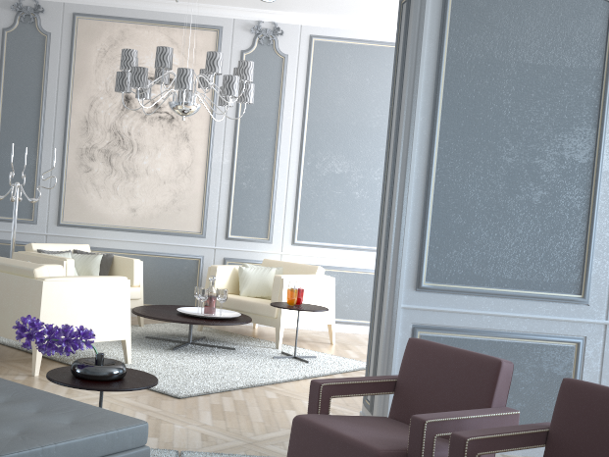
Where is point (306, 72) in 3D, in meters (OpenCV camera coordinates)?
(0.01, -1.37, 7.65)

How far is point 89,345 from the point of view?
3.12 m

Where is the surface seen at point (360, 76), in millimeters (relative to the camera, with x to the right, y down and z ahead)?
(484, -1327, 7712)

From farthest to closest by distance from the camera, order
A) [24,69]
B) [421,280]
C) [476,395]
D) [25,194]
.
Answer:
1. [24,69]
2. [25,194]
3. [421,280]
4. [476,395]

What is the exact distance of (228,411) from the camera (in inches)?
176

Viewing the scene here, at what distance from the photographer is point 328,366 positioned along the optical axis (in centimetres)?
597

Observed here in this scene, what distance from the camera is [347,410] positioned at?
4763 mm

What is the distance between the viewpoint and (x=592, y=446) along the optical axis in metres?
2.62

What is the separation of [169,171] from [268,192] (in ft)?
2.91

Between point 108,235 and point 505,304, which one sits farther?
point 108,235

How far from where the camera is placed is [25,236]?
7.37m

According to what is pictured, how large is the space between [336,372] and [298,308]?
52 centimetres

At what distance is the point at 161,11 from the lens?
24.5 feet

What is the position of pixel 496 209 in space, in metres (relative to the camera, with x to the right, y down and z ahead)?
(0.89, -0.09, 4.13)

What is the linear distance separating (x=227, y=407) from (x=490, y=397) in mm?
1912

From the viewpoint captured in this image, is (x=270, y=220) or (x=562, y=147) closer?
(x=562, y=147)

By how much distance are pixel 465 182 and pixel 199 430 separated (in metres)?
1.69

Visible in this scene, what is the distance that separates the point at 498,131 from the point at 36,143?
4561 millimetres

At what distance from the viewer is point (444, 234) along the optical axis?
13.5 feet

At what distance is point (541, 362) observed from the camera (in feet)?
13.7

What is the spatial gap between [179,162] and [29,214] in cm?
138

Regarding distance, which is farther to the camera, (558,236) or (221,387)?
(221,387)

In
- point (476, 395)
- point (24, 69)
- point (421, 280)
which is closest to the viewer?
point (476, 395)
